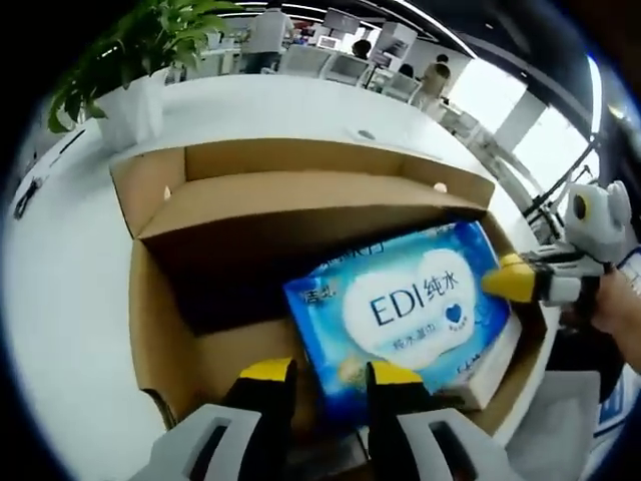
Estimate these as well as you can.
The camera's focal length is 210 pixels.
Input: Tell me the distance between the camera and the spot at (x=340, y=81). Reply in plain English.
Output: 1703 millimetres or so.
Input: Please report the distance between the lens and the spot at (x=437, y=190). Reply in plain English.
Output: 226 millimetres or so.
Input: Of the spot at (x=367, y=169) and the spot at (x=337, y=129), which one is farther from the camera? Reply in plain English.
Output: The spot at (x=337, y=129), I'd say.
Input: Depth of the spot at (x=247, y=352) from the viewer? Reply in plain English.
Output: It's 133 millimetres away.
